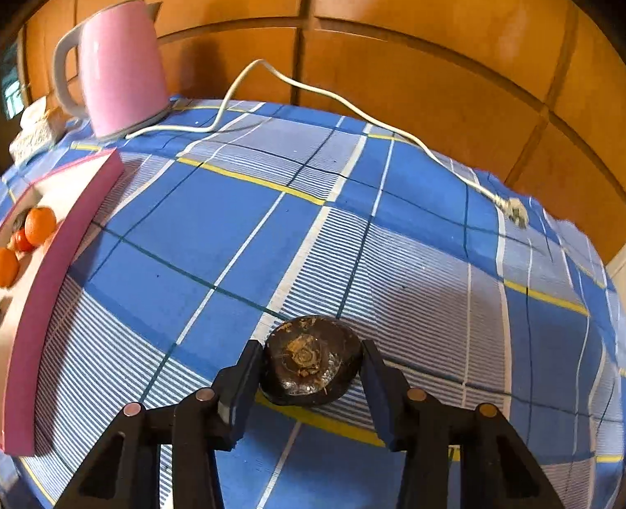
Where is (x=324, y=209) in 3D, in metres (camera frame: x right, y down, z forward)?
(0.010, -0.037, 0.209)

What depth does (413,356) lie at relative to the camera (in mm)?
136

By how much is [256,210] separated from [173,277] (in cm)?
8.4

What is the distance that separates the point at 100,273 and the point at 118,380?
0.09 m

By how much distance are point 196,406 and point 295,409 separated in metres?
0.06

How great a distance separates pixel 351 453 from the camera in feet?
0.32

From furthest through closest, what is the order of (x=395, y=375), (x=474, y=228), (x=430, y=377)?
(x=474, y=228) → (x=430, y=377) → (x=395, y=375)

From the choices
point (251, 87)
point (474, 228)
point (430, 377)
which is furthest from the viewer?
point (251, 87)

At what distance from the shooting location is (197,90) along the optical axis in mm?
390

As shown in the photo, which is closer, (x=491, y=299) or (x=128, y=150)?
(x=491, y=299)

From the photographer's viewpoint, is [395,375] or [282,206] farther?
[282,206]

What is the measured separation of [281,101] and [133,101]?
24.6cm

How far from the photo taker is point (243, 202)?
203 millimetres

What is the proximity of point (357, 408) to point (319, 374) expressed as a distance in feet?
0.13

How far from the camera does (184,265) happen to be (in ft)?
0.51

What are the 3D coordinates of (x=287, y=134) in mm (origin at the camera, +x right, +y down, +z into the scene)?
(-31, -151, 291)

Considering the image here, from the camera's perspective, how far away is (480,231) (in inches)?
8.38

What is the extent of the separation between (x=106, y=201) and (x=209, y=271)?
0.16 meters

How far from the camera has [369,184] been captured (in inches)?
9.46

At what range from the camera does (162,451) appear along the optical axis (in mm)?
80

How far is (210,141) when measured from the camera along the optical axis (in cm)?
26.3

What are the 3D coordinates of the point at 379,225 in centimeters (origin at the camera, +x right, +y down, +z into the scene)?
(5.5, -2.4, 20.5)

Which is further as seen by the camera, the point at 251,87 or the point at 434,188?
the point at 251,87
